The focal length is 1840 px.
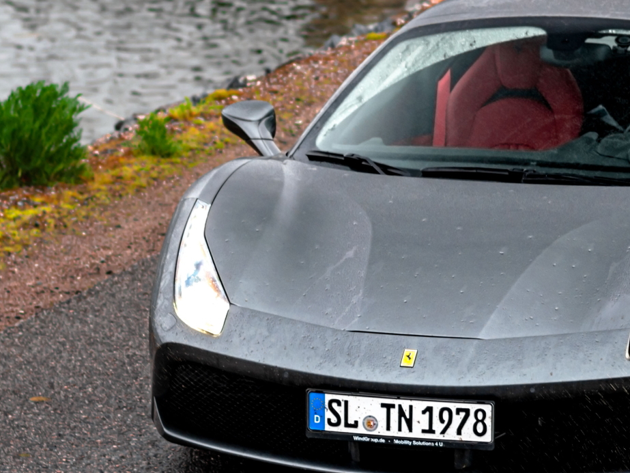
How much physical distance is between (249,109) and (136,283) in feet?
5.28

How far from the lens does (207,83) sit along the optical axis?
17.8 meters

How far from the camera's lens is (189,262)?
17.9 ft

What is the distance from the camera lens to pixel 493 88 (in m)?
6.02

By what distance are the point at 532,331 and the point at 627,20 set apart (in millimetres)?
1500

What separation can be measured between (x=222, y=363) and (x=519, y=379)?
84 cm

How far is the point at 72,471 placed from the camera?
567cm

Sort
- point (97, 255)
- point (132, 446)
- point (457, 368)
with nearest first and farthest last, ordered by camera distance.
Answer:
1. point (457, 368)
2. point (132, 446)
3. point (97, 255)

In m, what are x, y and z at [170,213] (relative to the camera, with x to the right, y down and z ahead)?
(-0.69, -0.11, 8.87)

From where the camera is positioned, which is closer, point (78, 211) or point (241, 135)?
point (241, 135)

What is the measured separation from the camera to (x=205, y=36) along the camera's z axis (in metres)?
20.3

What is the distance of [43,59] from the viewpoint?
62.5ft

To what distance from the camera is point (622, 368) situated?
4.82 m

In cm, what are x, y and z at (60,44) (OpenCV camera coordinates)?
(-273, -205, 1981)

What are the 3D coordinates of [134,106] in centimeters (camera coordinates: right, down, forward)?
(-165, -119, 1690)

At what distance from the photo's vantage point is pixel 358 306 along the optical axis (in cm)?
510

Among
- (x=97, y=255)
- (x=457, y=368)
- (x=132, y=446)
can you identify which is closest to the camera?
(x=457, y=368)

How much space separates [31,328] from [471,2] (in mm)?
2164

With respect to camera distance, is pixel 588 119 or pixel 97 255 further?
pixel 97 255

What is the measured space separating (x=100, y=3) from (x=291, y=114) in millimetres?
11735

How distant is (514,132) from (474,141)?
13cm

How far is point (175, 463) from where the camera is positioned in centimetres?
570

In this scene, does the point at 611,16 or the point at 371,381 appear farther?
the point at 611,16
